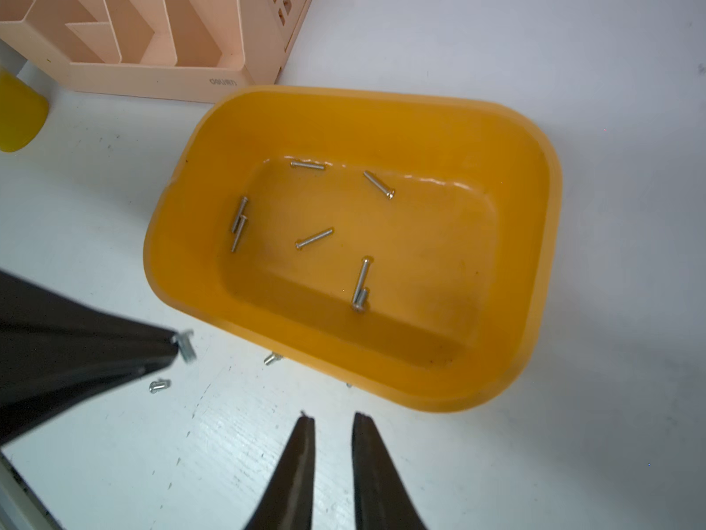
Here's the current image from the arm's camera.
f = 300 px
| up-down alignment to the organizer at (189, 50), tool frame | up 13 centimetres |
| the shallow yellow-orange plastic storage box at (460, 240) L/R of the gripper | right |
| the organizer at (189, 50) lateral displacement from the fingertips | left 14 centimetres |
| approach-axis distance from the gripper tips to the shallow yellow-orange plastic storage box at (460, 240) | 14 centimetres |
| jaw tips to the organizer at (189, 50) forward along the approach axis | 29 centimetres |
